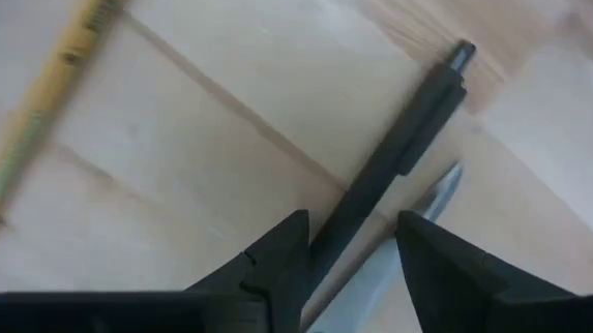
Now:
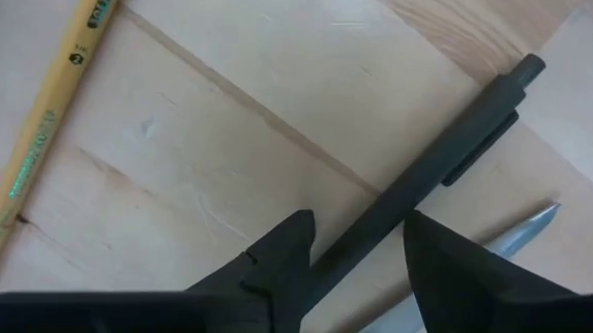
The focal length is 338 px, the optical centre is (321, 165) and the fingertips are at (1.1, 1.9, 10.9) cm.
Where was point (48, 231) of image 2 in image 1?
[24, 232]
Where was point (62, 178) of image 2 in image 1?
[45, 179]
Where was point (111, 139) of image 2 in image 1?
[99, 141]
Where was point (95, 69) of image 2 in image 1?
[90, 72]
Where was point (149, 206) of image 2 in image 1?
[135, 209]
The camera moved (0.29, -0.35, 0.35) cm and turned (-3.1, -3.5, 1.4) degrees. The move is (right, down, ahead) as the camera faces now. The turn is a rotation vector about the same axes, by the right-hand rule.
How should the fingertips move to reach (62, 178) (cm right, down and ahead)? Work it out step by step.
In image 1: (45, 179)
Lens distortion: small
Corrected for the turn = (45, 179) rotated by (3.1, 3.5, -1.4) degrees = (78, 167)
Parallax in x = 78 - 62 = 16 px
Pixels from centre = 78 - 321 = -243 px
Depth = (focal length * move right - pixels from centre * move ahead) / parallax = (338 * 0.29 - (-243) * 0.35) / 16 = (98.02 - (-85.05)) / 16 = 183.07 / 16 = 11.4 cm
Right of the camera ~ -8.9 cm
Down from the camera ~ 0.4 cm
Offset = (right, down, depth) - fingertips = (-8.9, 0.4, 11.4) - (1.1, 1.9, 10.9) = (-10.0, -1.5, 0.5) cm
Between the fingers? no
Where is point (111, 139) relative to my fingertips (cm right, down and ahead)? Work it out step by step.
In image 1: (99, 141)
Lens distortion: small
Corrected for the turn = (99, 141) rotated by (3.1, 3.5, -1.4) degrees = (126, 129)
Parallax in x = 126 - 111 = 15 px
Pixels from centre = 126 - 321 = -195 px
Depth = (focal length * move right - pixels from centre * move ahead) / parallax = (338 * 0.29 - (-195) * 0.35) / 15 = (98.02 - (-68.25)) / 15 = 166.27 / 15 = 11.1 cm
Right of the camera = (x - centre x) * depth / focal length = (111 - 321) * 11.1 / 338 = -6.9 cm
Down from the camera = (y - centre y) * depth / focal length = (139 - 165) * 11.1 / 338 = -0.9 cm
Offset = (right, down, depth) - fingertips = (-6.9, -0.9, 11.1) - (1.1, 1.9, 10.9) = (-8.0, -2.8, 0.2) cm
Between the fingers? no
